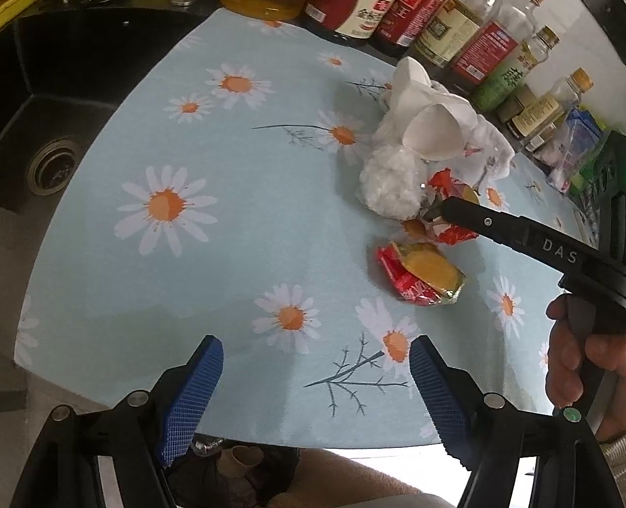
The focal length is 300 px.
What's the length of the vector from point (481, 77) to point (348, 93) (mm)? 265
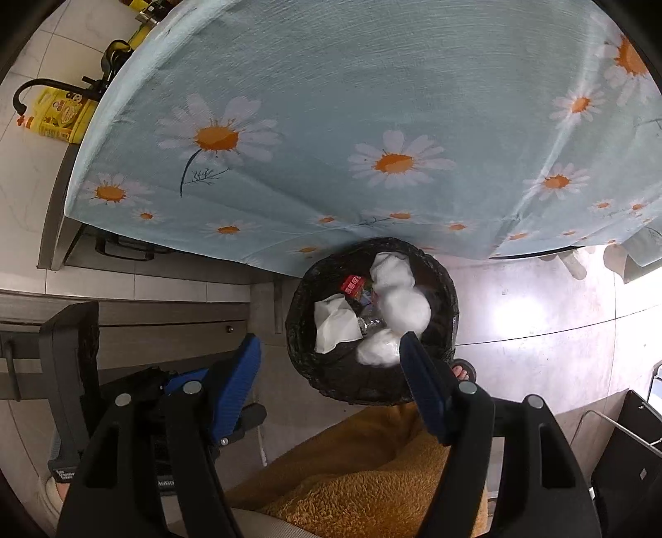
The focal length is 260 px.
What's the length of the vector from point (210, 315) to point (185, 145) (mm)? 900
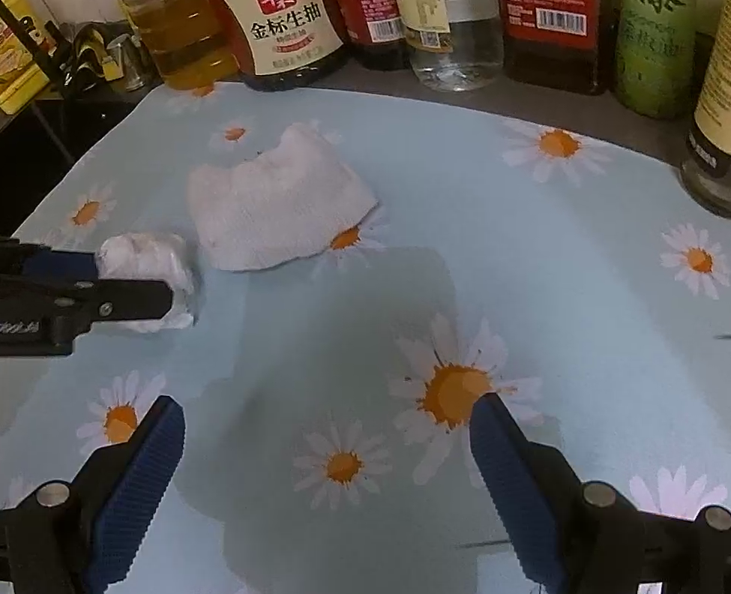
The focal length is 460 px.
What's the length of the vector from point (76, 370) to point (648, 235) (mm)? 314
